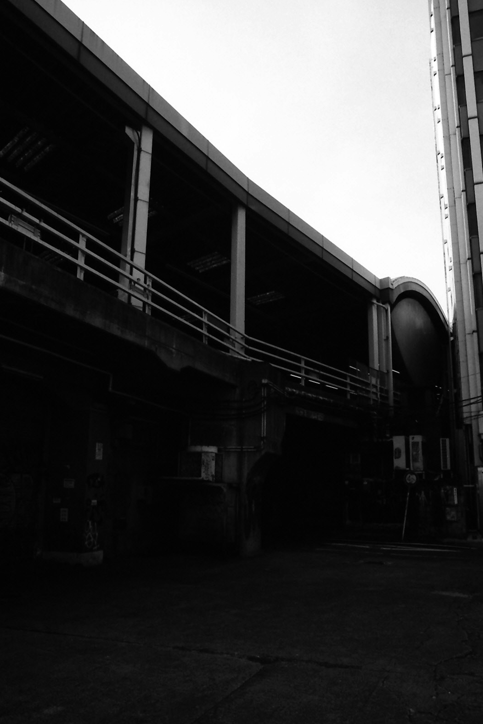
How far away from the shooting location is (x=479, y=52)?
26.2m

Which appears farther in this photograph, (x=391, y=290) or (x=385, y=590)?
(x=391, y=290)

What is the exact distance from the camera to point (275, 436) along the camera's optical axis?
15220 millimetres

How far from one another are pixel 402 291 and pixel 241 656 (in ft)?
77.8

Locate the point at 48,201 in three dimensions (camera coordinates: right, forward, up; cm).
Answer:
(-596, 1799, 494)

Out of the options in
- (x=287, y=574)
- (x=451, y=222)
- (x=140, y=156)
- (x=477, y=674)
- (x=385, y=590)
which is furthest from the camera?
(x=451, y=222)

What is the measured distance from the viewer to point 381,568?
43.0 feet

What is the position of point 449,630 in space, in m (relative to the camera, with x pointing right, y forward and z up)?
(2.65, 7.56, -3.42)

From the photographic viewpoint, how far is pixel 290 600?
9670mm

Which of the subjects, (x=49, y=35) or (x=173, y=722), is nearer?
(x=173, y=722)

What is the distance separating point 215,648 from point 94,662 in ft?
4.57

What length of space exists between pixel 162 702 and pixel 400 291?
24872 millimetres

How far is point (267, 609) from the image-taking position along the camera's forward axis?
903 centimetres

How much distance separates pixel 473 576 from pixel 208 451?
6.53 metres

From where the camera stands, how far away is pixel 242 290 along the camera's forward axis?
18.0m

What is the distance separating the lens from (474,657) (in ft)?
20.9

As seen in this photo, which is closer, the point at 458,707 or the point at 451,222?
the point at 458,707

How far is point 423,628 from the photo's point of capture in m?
7.64

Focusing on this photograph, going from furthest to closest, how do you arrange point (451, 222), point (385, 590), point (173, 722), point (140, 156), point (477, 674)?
point (451, 222)
point (140, 156)
point (385, 590)
point (477, 674)
point (173, 722)

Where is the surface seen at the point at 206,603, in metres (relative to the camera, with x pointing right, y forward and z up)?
(-0.57, 9.43, -3.86)

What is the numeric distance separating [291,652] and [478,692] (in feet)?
6.79

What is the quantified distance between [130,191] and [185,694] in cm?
1187

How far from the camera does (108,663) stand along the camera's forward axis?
612 cm
